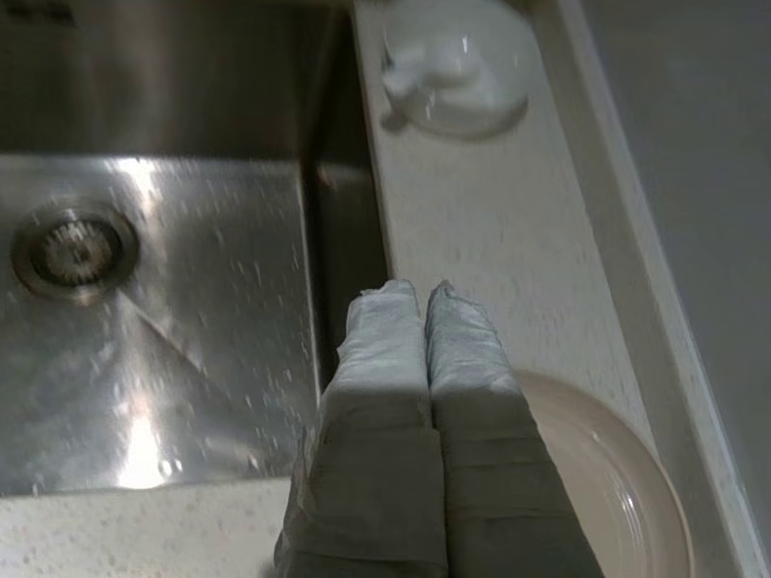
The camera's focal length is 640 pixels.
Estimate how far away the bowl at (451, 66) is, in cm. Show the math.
Physical span ≈ 13.3 cm
Edges: (381, 66), (542, 66)
Span in pixels = 542 − 381 = 161 px
Depth = focal length × physical span / span in pixels = 640 × 13.3 / 161 = 52.9 cm
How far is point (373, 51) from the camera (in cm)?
50.3
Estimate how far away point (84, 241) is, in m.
0.638
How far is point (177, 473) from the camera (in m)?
0.558
